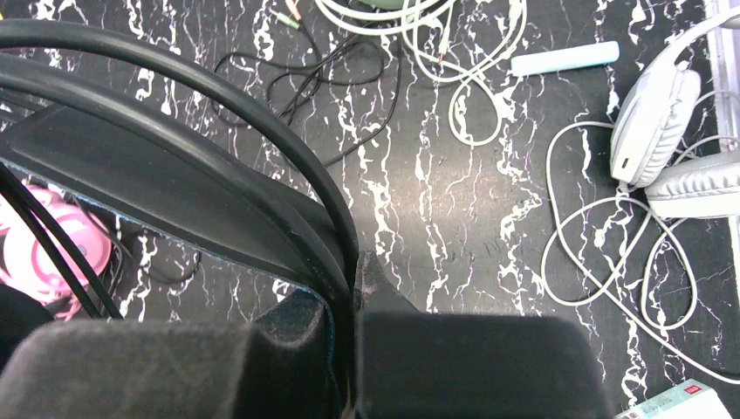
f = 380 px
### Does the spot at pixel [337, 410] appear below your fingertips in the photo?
Yes.

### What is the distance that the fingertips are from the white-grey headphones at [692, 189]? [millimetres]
387 mm.

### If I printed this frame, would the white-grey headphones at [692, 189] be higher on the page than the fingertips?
Yes.

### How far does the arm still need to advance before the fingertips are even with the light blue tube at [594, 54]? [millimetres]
335 mm.

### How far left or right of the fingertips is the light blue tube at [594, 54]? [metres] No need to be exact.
Right by 0.27 m.

